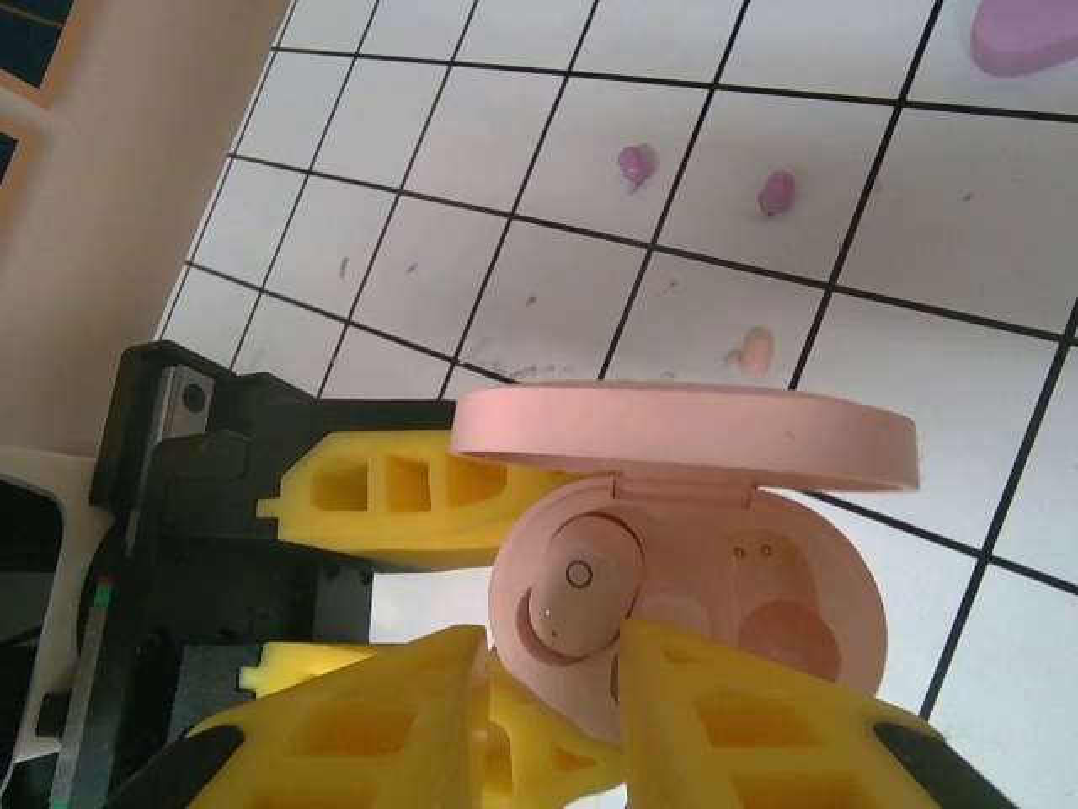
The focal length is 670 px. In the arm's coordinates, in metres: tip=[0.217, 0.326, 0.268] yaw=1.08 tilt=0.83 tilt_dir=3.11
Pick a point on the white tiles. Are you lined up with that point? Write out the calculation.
White tiles: at (421, 209)
Where the gripper would land, going straight down: (582, 651)
Gap right in the picture ≈ -0.212 m
Gap up in the picture ≈ 0.267 m
Picture right, in the arm's axes = (cos(yaw), sin(yaw)) = (cos(1.08), sin(1.08)) = (0.471, 0.882)
Picture up, in the arm's axes = (-sin(yaw), cos(yaw)) = (-0.882, 0.471)
Move = gap right · picture right + gap up · picture up = -0.212 · (0.471, 0.882) + 0.267 · (-0.882, 0.471) = (-0.335, -0.061) m
Target = tip + move = (0.217, 0.326) + (-0.335, -0.061) = (-0.118, 0.265) m
Length of the move = √((-0.335)² + (-0.061)²) = 0.341 m
Lined up (within 0.02 m)? 0.341 ≥ 0.02, so no
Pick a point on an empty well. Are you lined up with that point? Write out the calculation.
Empty well: at (792, 629)
Where the gripper would land, going straight down: (582, 651)
Gap right in the picture ≈ 0.029 m
Gap up in the picture ≈ 0.002 m
Picture right, in the arm's axes = (cos(yaw), sin(yaw)) = (cos(1.08), sin(1.08)) = (0.471, 0.882)
Picture up, in the arm's axes = (-sin(yaw), cos(yaw)) = (-0.882, 0.471)
Move = gap right · picture right + gap up · picture up = 0.029 · (0.471, 0.882) + 0.002 · (-0.882, 0.471) = (0.012, 0.027) m
Target = tip + move = (0.217, 0.326) + (0.012, 0.027) = (0.229, 0.353) m
Length of the move = √(0.012² + 0.027²) = 0.030 m
Lined up (within 0.02 m)? 0.030 ≥ 0.02, so no
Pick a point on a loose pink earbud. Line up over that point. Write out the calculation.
Loose pink earbud: at (755, 351)
Where the gripper would land, going straight down: (582, 651)
Gap right in the picture ≈ -0.003 m
Gap up in the picture ≈ 0.127 m
Picture right, in the arm's axes = (cos(yaw), sin(yaw)) = (cos(1.08), sin(1.08)) = (0.471, 0.882)
Picture up, in the arm's axes = (-sin(yaw), cos(yaw)) = (-0.882, 0.471)
Move = gap right · picture right + gap up · picture up = -0.003 · (0.471, 0.882) + 0.127 · (-0.882, 0.471) = (-0.113, 0.057) m
Target = tip + move = (0.217, 0.326) + (-0.113, 0.057) = (0.104, 0.383) m
Length of the move = √((-0.113)² + 0.057²) = 0.127 m
Lined up before the move (within 0.02 m)? 0.127 ≥ 0.02, so no
